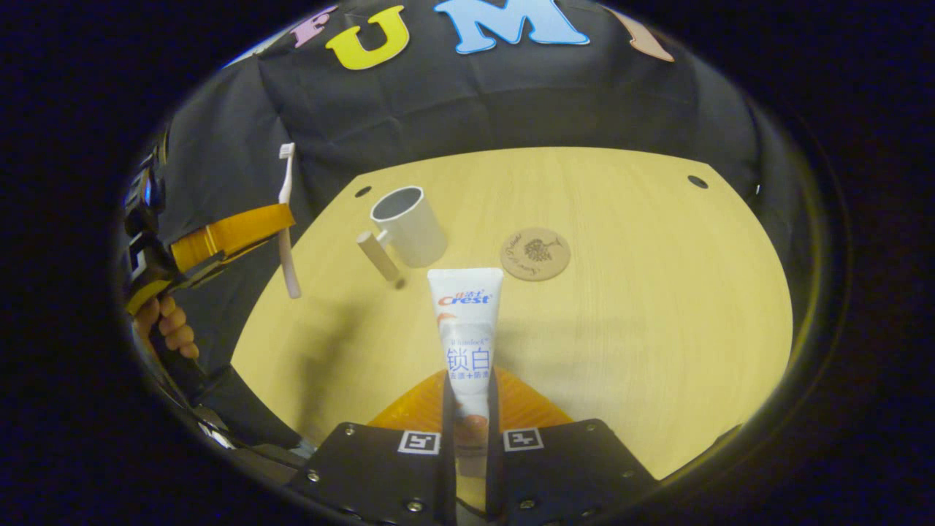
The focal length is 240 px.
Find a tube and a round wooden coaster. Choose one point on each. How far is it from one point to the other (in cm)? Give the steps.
Tube: at (465, 287), depth: about 12.3 cm
Round wooden coaster: at (534, 253), depth: about 29.6 cm
Difference across the image: about 10.2 cm
Depth difference = 29.6 - 12.3 = 17.3 cm
Distance = sqrt(difference across the image^2 + depth difference^2) = sqrt(10.2^2 + 17.3^2) = 20.1 cm
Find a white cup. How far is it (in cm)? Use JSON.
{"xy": [404, 220], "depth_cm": 25.9}
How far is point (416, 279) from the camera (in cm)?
32.0
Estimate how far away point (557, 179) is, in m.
0.397
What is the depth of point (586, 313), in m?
0.228
